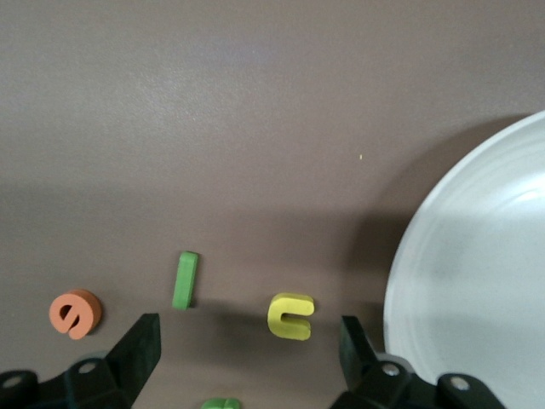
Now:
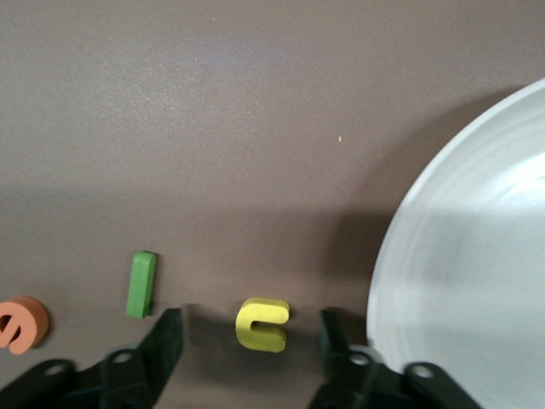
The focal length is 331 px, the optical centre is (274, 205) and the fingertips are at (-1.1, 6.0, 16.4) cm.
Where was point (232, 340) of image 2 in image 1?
[264, 329]
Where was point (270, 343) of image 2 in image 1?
[297, 332]
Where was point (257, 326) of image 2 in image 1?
[286, 317]
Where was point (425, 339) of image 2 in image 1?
[430, 329]
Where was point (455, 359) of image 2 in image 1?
[457, 346]
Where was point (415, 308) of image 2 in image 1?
[423, 302]
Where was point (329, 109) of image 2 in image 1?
[351, 131]
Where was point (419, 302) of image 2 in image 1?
[426, 298]
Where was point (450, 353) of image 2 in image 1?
[453, 341]
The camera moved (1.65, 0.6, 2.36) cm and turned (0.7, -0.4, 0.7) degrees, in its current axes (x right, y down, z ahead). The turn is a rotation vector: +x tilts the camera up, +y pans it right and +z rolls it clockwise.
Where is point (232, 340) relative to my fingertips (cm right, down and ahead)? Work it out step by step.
In image 1: (264, 329)
Lens distortion: small
Corrected for the turn = (264, 329) rotated by (-0.7, 0.4, -0.7) degrees = (268, 334)
Parallax in x = 268 - 232 = 36 px
Pixels from centre = 268 - 274 = -6 px
Depth = (focal length · move right - pixels from centre · move ahead) / parallax = (331 · 1.65 - (-6) · 2.36) / 36 = (546.15 - (-14.16)) / 36 = 560.31 / 36 = 15.6 cm
Right of the camera = (x - centre x) · depth / focal length = (232 - 274) · 15.6 / 331 = -2.0 cm
Down from the camera = (y - centre y) · depth / focal length = (340 - 205) · 15.6 / 331 = 6.4 cm
From the fingertips = (right, down, depth) - fingertips = (-2.0, 6.4, 15.6) - (-1.1, 6.0, 16.4) = (-0.9, 0.4, -0.8) cm
Between the fingers? yes
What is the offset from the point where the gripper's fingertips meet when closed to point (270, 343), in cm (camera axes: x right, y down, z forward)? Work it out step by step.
In image 1: (297, 332)
Lens distortion: small
Corrected for the turn = (297, 332) rotated by (-0.7, 0.4, -0.7) degrees = (301, 336)
Parallax in x = 301 - 270 = 31 px
Pixels from centre = 301 - 274 = 27 px
Depth = (focal length · move right - pixels from centre · move ahead) / parallax = (331 · 1.65 - 27 · 2.36) / 31 = (546.15 - 63.72) / 31 = 482.43 / 31 = 15.6 cm
Right of the camera = (x - centre x) · depth / focal length = (270 - 274) · 15.6 / 331 = -0.2 cm
Down from the camera = (y - centre y) · depth / focal length = (343 - 205) · 15.6 / 331 = 6.5 cm
From the fingertips = (right, down, depth) - fingertips = (-0.2, 6.5, 15.6) - (-1.1, 6.0, 16.4) = (0.9, 0.5, -0.8) cm
Between the fingers? yes
